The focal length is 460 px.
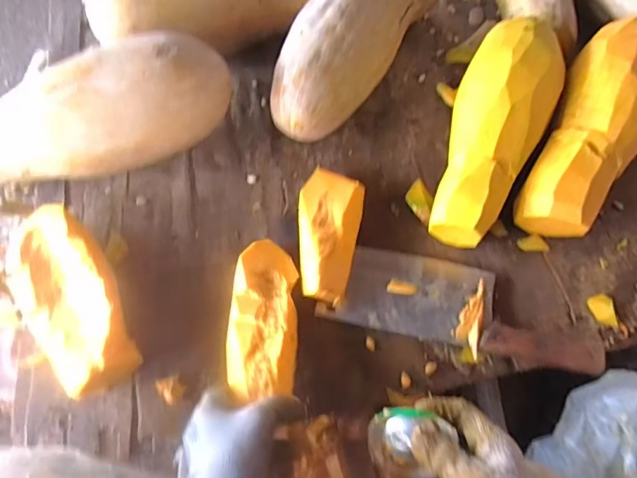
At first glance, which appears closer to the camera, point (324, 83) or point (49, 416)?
point (49, 416)

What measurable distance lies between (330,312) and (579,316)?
0.276 m

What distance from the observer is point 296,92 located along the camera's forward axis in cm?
53.7

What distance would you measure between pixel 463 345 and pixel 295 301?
7.37 inches

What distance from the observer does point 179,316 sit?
51.7 centimetres

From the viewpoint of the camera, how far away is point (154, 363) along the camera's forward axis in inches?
19.11

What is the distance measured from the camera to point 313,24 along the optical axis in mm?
544

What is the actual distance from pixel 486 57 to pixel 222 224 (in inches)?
14.81

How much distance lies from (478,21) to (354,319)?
0.535 metres

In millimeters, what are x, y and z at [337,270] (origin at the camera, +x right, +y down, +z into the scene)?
(21, 34, 507)

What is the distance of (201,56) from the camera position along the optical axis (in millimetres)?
513

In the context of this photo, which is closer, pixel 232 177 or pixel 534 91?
pixel 534 91

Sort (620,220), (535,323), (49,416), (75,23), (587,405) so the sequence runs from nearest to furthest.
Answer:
1. (587,405)
2. (49,416)
3. (535,323)
4. (620,220)
5. (75,23)

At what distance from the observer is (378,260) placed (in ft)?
1.791

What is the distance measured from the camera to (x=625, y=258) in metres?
0.532

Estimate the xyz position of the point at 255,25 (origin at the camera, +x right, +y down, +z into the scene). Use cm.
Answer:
(-8.8, -29.7, 64.3)

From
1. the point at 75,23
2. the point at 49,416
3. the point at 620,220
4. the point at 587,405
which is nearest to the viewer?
the point at 587,405

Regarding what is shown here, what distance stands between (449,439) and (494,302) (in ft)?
0.613

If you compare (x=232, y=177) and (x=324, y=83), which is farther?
(x=232, y=177)

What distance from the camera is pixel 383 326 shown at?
0.499m

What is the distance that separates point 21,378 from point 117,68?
33.5 cm

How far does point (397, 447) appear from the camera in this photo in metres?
0.378

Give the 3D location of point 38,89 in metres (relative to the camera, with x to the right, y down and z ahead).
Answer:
(-0.310, -0.166, 0.519)
